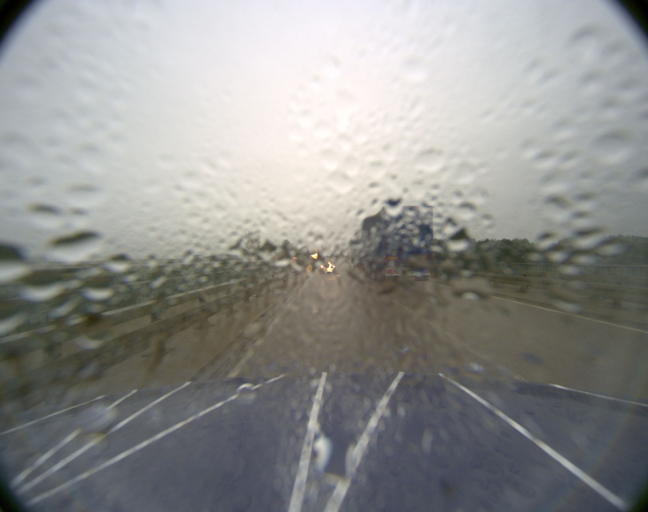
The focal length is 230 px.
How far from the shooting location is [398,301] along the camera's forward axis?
8.41 m

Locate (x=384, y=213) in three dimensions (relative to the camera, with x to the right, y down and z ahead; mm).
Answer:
(2896, -2217, 11176)

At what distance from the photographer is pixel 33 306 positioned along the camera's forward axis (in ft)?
13.3

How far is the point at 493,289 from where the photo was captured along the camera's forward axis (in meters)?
10.1

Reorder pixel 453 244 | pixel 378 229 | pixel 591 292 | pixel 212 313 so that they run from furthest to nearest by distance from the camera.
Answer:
pixel 378 229 → pixel 453 244 → pixel 591 292 → pixel 212 313

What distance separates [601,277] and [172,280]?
43.6 feet

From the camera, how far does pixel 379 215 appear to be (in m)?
12.2

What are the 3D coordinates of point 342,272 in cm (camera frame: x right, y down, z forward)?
(193, 160, 2539)

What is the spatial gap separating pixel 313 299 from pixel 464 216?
23.9 feet

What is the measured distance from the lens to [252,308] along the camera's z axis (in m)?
7.35

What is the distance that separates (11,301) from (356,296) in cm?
873

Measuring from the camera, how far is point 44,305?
4.19 m

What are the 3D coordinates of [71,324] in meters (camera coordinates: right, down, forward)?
(-5.17, 1.35, 4.65)

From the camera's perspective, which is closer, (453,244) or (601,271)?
(601,271)

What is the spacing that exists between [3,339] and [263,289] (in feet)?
18.9

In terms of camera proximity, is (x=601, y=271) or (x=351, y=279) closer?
(x=601, y=271)

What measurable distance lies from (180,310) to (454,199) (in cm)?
1063

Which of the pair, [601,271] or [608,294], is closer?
[608,294]

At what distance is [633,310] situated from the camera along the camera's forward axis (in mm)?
5970

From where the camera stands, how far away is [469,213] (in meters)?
9.51

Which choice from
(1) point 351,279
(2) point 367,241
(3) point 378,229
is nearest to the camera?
(3) point 378,229

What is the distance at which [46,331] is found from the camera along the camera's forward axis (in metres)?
4.22

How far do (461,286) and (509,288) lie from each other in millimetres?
1854
